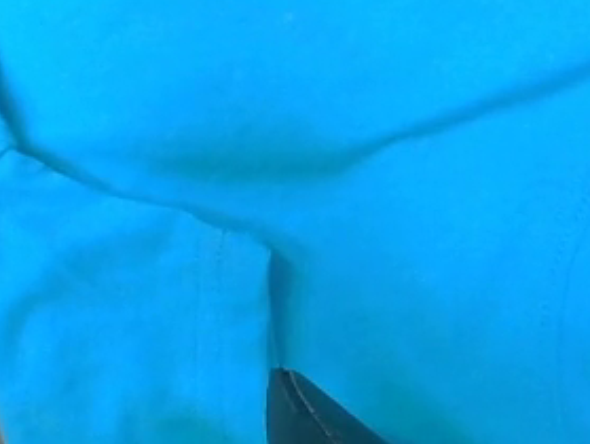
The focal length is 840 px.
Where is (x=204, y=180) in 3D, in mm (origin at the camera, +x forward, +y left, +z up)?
(223, 24, 11)

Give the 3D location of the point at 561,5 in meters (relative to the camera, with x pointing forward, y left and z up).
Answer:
(0.207, -0.059, 0.049)

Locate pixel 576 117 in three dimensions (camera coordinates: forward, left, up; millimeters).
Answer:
(212, -64, 24)

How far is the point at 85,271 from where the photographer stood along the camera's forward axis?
222 millimetres

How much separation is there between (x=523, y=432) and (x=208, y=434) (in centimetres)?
8.0

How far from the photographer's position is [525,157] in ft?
0.699

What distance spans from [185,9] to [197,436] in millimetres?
113

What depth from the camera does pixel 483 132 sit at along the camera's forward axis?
21.3cm

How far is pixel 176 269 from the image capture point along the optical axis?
22.2 cm

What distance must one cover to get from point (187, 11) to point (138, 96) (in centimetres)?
2.5

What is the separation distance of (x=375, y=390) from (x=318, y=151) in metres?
0.063

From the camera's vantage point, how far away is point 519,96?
8.34 inches

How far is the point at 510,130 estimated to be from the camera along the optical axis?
213 millimetres

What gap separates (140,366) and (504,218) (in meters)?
0.100

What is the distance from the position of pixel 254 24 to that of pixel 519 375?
4.33 inches

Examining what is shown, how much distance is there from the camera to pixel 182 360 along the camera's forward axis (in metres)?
0.222

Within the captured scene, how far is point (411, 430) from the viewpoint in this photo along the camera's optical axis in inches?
8.69

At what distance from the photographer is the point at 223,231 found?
0.728ft
